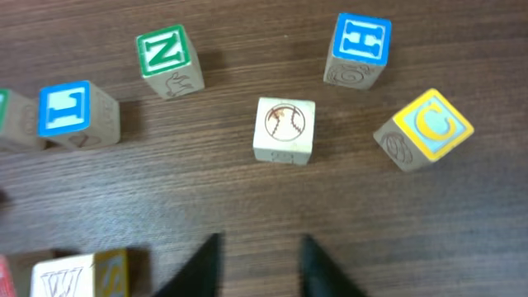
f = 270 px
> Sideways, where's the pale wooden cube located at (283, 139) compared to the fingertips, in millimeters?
Right by 11 mm.
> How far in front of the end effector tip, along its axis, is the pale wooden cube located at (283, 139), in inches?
About 2.3 in.
